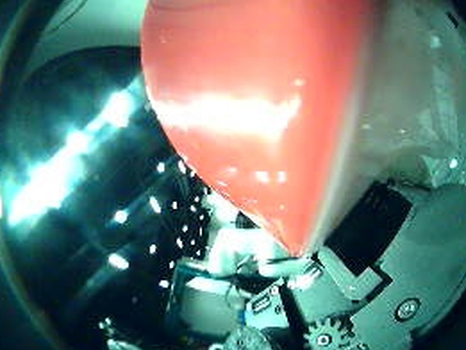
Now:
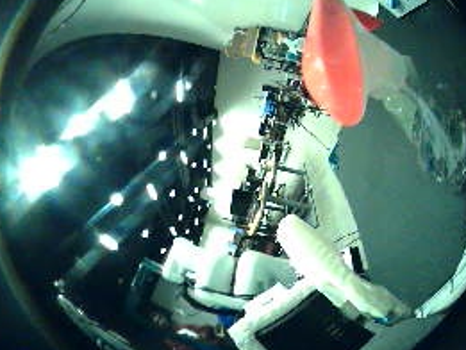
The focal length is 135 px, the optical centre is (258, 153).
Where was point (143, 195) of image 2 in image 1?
[147, 209]
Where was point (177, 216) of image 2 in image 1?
[182, 228]
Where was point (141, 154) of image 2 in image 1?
[141, 167]
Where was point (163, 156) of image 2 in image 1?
[161, 168]
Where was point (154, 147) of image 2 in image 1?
[152, 159]
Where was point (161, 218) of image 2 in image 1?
[166, 232]
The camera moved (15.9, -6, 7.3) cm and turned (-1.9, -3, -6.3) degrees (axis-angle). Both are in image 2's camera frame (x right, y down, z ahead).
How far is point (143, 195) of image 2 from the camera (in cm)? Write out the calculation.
Match in image 1: (147, 209)
Lens distortion: too large to triangulate
Estimated depth ≈ 287.9 cm
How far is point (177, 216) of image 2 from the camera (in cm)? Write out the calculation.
Match in image 1: (182, 228)
Lens distortion: too large to triangulate
Estimated depth ≈ 443.7 cm
